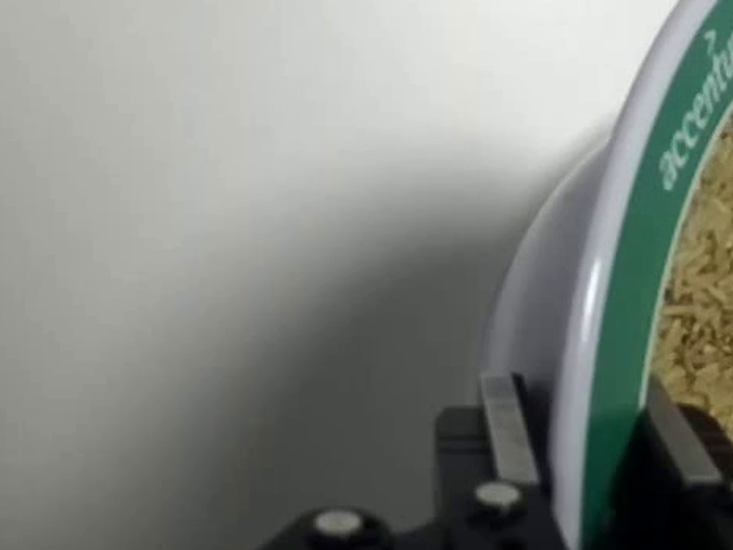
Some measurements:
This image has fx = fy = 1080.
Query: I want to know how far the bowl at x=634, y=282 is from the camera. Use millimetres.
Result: 149 millimetres
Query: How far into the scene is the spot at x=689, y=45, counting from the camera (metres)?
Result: 0.155 metres
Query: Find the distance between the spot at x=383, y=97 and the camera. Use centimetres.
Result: 33.1 centimetres
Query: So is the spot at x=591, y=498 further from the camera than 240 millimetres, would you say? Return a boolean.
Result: false
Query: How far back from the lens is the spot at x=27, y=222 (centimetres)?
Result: 32.0 centimetres
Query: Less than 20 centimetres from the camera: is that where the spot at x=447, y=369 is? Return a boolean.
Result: false
